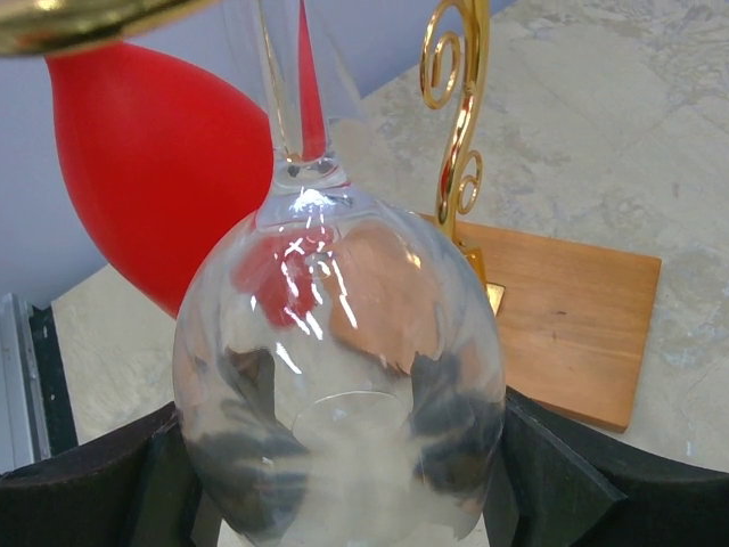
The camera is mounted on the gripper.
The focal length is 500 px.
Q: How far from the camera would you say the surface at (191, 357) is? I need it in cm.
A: ~8.6 cm
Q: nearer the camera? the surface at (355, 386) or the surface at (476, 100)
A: The surface at (355, 386)
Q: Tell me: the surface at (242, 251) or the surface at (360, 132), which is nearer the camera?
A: The surface at (242, 251)
